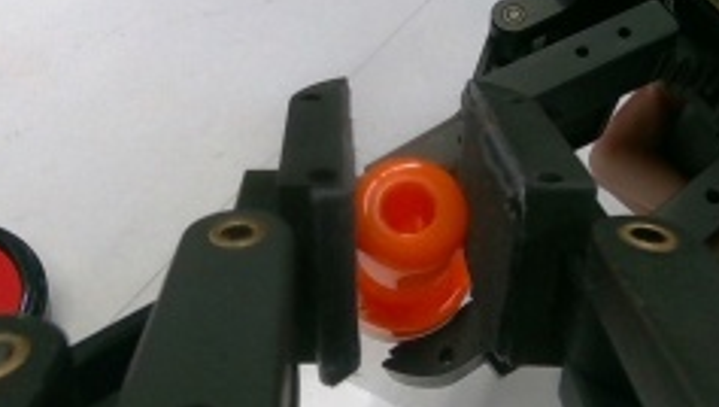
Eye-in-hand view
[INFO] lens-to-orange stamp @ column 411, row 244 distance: 4.0 inches
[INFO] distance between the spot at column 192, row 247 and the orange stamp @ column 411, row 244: 1.5 inches
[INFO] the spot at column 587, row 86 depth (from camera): 5.6 inches
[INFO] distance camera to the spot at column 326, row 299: 3.3 inches
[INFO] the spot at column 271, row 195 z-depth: 3.6 inches
